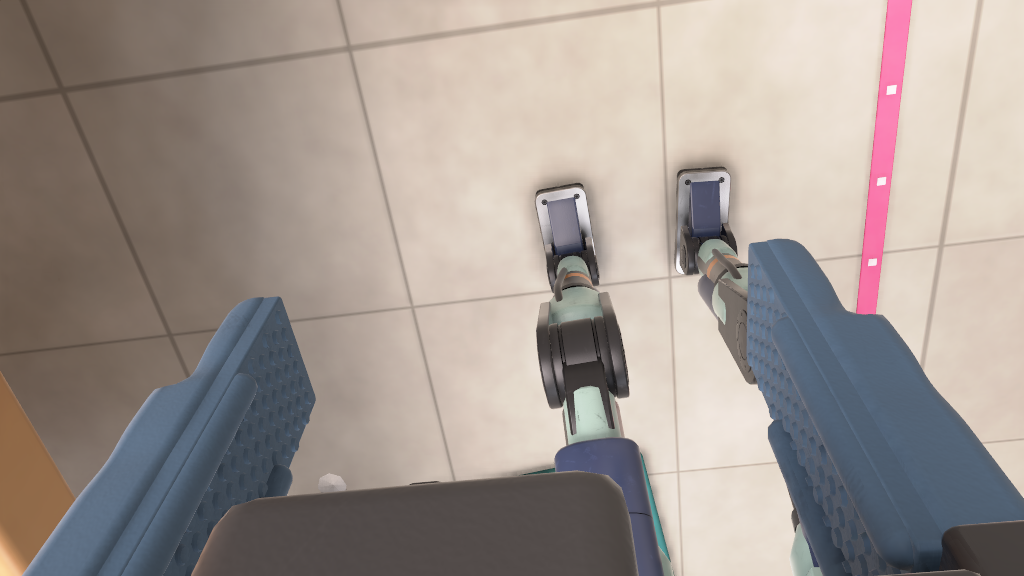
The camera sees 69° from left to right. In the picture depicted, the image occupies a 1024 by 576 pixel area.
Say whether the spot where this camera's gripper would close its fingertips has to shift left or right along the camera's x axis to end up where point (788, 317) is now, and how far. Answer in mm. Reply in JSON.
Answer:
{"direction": "right", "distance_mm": 45}

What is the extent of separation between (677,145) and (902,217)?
1.163 ft

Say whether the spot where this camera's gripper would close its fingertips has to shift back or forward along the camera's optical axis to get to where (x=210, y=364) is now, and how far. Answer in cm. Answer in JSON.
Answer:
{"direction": "back", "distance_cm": 2.3}

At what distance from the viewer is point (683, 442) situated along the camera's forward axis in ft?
4.273

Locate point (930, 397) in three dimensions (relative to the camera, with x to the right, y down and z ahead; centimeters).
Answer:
(5.7, 1.5, 10.1)

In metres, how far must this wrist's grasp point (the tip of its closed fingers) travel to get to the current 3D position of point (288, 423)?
0.051

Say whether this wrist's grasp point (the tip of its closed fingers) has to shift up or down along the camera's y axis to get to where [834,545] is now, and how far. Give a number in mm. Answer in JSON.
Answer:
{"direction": "down", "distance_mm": 30}

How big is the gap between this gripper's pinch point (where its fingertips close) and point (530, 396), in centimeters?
111.3

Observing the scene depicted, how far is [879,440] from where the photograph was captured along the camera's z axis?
0.096 meters

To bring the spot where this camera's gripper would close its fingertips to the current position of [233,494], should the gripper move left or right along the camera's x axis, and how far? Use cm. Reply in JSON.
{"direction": "left", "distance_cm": 4.8}

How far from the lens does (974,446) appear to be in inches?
3.65

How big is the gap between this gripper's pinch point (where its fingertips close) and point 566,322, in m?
0.559

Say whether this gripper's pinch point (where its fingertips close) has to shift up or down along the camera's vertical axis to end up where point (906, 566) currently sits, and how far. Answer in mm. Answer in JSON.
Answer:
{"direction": "down", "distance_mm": 23}

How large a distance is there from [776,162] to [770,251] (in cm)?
97.4

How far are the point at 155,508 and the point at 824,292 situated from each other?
110 mm

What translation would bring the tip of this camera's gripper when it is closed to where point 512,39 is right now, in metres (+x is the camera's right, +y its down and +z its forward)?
(0.000, -0.330, 0.810)

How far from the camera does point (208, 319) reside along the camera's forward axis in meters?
1.189

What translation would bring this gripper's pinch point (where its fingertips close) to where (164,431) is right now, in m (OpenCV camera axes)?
(-0.056, 0.015, -0.040)

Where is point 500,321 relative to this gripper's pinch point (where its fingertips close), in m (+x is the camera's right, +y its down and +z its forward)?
(-0.019, 0.045, 1.025)

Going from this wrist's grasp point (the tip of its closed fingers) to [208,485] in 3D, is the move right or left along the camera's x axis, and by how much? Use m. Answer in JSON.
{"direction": "left", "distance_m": 0.047}
